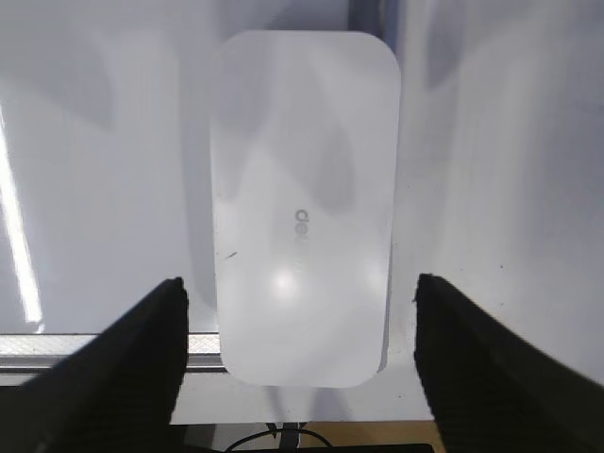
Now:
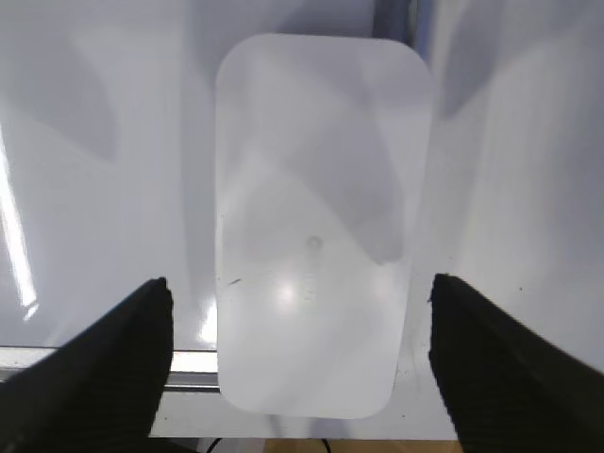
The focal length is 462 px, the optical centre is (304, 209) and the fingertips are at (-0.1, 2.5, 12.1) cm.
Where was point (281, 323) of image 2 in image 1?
[276, 300]
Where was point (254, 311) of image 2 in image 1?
[250, 284]
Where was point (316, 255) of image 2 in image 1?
[303, 232]
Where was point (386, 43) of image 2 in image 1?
[358, 36]
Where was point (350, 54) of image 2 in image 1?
[327, 46]
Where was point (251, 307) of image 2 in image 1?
[248, 280]
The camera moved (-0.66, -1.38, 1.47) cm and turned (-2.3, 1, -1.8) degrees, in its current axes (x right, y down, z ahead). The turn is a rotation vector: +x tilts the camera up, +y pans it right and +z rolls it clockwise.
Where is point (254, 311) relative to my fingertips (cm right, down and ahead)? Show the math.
Match in image 1: (250, 284)
Lens distortion: small
Corrected for the turn = (250, 284) rotated by (2.3, -1, 1.8) degrees = (240, 263)
Shift in y = 263 - 311 = -48 px
Pixels from centre = 263 - 209 = 54 px
Depth = (focal length * move down - pixels from centre * move ahead) / shift = (462 * (-1.38) - 54 * 1.47) / (-48) = (-637.56 - 79.38) / (-48) = -716.94 / (-48) = 14.9 cm
Right of the camera = (x - centre x) * depth / focal length = (254 - 304) * 14.9 / 462 = -1.6 cm
Down from the camera = (y - centre y) * depth / focal length = (311 - 209) * 14.9 / 462 = 3.3 cm
From the fingertips = (right, down, depth) - fingertips = (-1.6, 3.3, 14.9) - (-0.1, 2.5, 12.1) = (-1.5, 0.8, 2.8) cm
Between the fingers? no
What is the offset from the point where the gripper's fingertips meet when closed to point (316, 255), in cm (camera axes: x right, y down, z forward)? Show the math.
Match in image 1: (303, 232)
Lens distortion: small
Corrected for the turn = (303, 232) rotated by (2.3, -1, 1.8) degrees = (295, 213)
Shift in y = 213 - 255 = -42 px
Pixels from centre = 213 - 209 = 4 px
Depth = (focal length * move down - pixels from centre * move ahead) / shift = (462 * (-1.38) - 4 * 1.47) / (-42) = (-637.56 - 5.88) / (-42) = -643.44 / (-42) = 15.3 cm
Right of the camera = (x - centre x) * depth / focal length = (316 - 304) * 15.3 / 462 = 0.4 cm
Down from the camera = (y - centre y) * depth / focal length = (255 - 209) * 15.3 / 462 = 1.5 cm
From the fingertips = (right, down, depth) - fingertips = (0.4, 1.5, 15.3) - (-0.1, 2.5, 12.1) = (0.5, -1.0, 3.2) cm
Between the fingers? no
